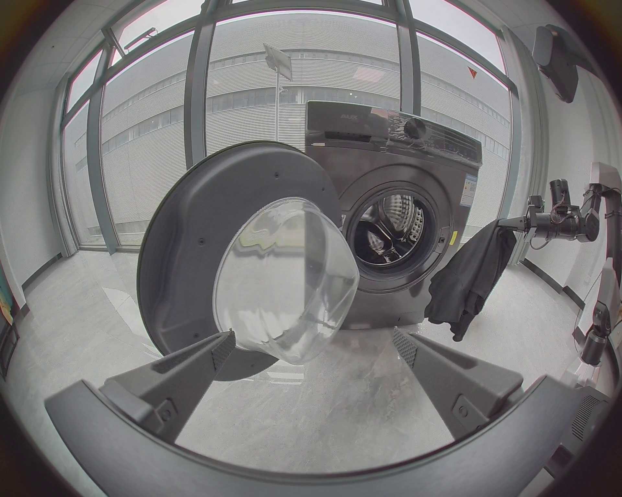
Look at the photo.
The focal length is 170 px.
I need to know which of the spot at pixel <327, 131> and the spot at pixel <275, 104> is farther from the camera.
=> The spot at pixel <275, 104>.
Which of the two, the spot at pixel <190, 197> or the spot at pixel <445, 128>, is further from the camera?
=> The spot at pixel <445, 128>.
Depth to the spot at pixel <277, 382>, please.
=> Approx. 50.0 cm.
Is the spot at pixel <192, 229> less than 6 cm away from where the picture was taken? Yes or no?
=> No.
